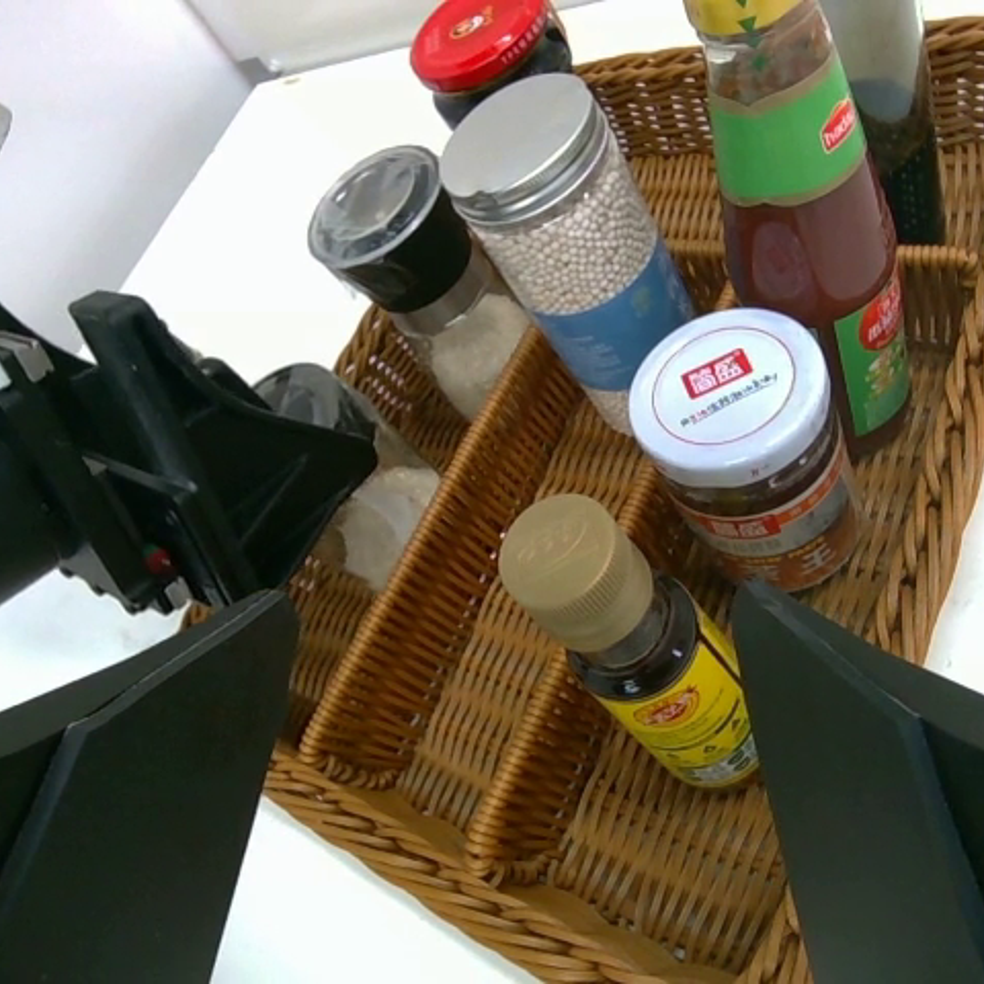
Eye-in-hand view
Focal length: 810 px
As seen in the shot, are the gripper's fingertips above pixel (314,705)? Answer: yep
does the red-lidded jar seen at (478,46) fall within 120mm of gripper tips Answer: nope
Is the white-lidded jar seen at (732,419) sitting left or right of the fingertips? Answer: right
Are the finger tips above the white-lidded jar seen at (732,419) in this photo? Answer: nope
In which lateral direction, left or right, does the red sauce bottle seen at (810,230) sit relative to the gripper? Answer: right
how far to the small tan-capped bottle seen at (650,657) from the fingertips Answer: 6.0cm
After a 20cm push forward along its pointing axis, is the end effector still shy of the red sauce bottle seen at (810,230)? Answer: nope
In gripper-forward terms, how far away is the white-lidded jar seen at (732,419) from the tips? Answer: 9.1cm
